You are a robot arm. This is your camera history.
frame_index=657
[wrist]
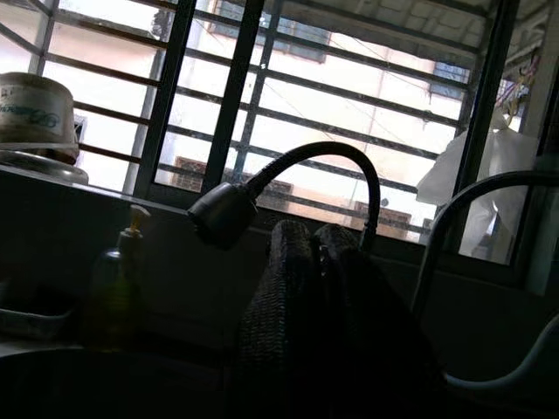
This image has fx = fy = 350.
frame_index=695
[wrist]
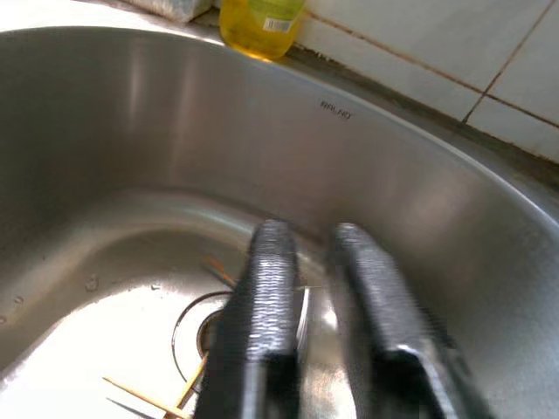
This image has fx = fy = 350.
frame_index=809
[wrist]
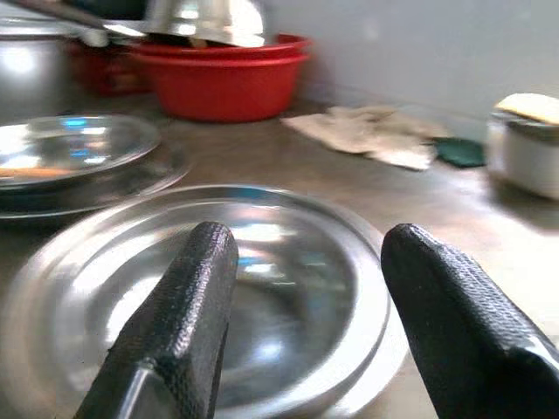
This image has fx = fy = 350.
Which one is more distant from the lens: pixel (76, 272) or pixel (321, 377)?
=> Pixel (76, 272)
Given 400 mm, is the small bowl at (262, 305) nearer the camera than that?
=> Yes
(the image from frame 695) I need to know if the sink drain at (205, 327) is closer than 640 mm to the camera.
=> Yes
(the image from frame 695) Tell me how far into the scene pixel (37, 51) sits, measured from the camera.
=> 244 mm
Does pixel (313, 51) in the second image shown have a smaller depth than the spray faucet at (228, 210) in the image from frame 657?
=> No
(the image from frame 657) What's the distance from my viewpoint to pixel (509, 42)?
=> 646 mm
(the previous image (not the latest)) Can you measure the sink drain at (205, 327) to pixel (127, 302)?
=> 80 mm
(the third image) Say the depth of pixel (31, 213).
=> 239 mm
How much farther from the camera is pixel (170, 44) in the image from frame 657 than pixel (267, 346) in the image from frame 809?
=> 453 mm
